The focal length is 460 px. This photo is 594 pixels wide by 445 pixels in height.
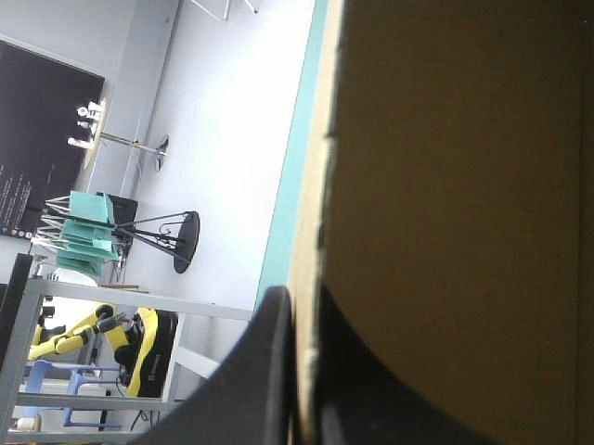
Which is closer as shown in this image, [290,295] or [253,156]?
[290,295]

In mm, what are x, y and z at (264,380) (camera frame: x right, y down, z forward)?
(-5, 29, 74)

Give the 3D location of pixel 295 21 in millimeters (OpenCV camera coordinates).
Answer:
(14, -1017, 2630)

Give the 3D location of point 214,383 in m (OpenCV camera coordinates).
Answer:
(-0.013, 0.030, 0.074)

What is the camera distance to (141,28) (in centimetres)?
430.3

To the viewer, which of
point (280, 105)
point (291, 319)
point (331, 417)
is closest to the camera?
point (331, 417)

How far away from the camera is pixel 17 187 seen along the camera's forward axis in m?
3.566

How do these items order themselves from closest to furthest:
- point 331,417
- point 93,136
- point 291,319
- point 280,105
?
point 331,417
point 291,319
point 280,105
point 93,136

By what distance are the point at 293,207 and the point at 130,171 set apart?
3921mm

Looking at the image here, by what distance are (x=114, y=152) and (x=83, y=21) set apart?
45.08 inches

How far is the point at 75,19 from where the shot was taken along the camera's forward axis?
397.8 centimetres

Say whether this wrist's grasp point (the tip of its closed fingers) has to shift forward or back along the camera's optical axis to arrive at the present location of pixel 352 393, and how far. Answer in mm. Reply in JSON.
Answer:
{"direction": "back", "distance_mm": 49}

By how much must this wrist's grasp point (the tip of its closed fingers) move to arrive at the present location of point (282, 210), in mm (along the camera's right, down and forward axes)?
(-15, -17, 471)

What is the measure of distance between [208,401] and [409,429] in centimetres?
2.9

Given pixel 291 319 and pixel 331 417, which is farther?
pixel 291 319

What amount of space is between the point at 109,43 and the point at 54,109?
0.811 metres

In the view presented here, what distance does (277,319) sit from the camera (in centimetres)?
9.6

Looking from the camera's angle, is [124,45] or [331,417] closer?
[331,417]

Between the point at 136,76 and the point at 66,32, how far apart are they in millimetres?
644

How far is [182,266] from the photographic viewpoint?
3.118m

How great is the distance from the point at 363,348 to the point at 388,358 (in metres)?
0.071

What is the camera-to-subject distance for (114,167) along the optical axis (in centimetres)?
411.4

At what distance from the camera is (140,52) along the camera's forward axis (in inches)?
168.69

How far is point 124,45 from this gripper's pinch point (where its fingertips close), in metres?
4.593

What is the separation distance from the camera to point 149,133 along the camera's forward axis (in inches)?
168.40

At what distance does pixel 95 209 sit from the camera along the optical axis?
10.706ft
